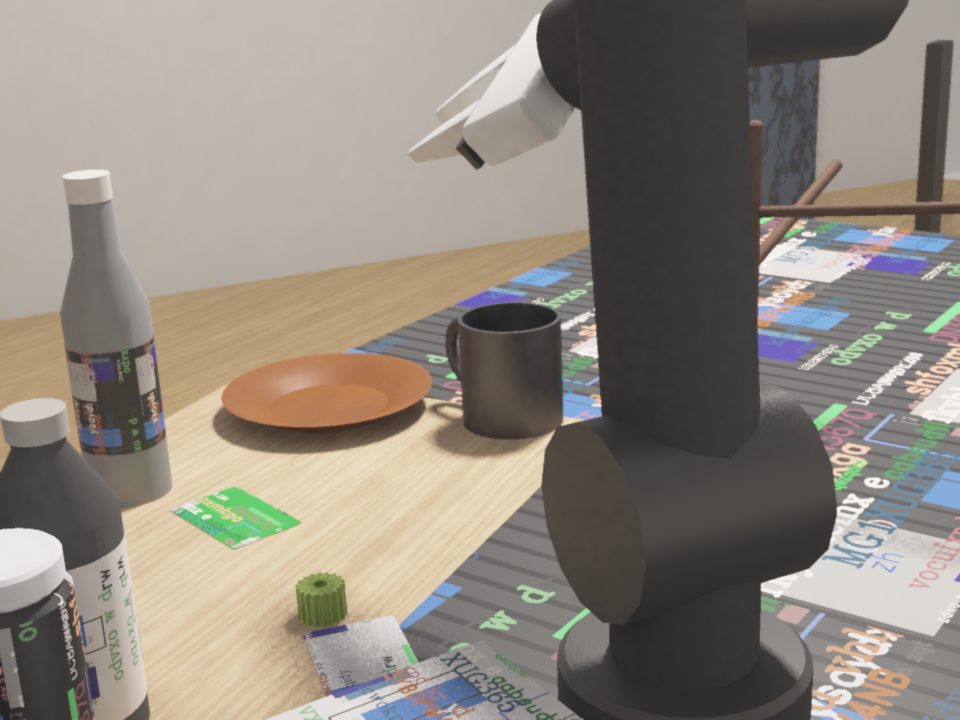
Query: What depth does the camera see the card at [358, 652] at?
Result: Its depth is about 0.753 m.
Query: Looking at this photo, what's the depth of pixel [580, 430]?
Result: The camera is 0.622 m from pixel [580, 430].
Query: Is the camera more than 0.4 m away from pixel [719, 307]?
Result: yes
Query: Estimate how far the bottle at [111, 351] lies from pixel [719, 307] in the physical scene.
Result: Somewhere around 0.475 m.
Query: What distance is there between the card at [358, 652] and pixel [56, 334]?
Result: 3.128 m or so.
